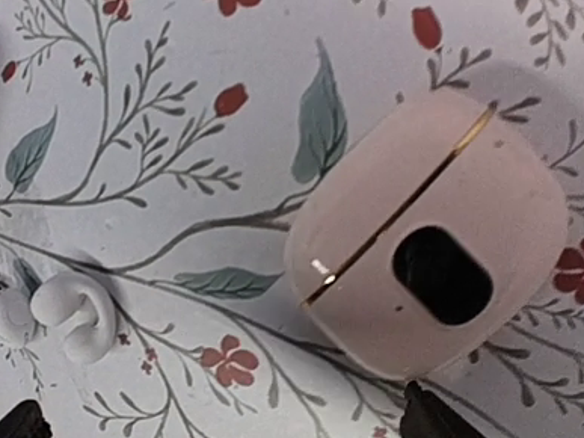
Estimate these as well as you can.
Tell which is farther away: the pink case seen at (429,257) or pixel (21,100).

pixel (21,100)

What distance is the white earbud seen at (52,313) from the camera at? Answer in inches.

about 5.2 in

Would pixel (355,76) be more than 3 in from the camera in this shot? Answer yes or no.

yes

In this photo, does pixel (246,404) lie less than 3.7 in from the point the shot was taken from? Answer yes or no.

no

